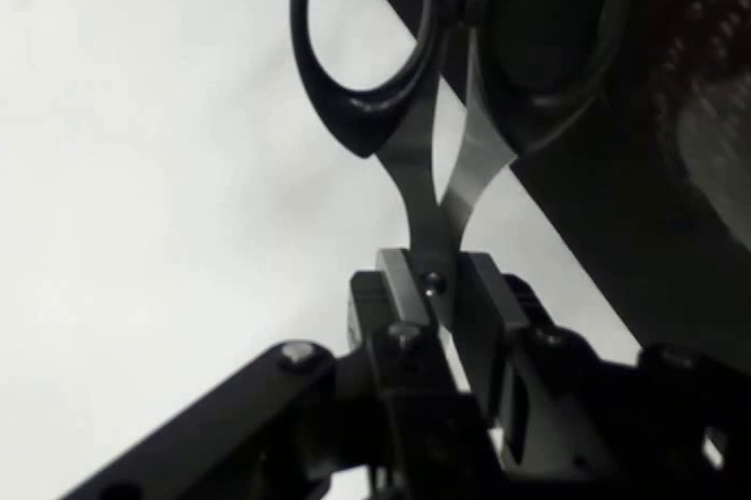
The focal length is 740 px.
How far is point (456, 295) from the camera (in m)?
0.163
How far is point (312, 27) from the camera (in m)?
0.181
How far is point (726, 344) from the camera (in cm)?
24.1
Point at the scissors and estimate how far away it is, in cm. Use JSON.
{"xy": [376, 120], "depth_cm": 15.7}
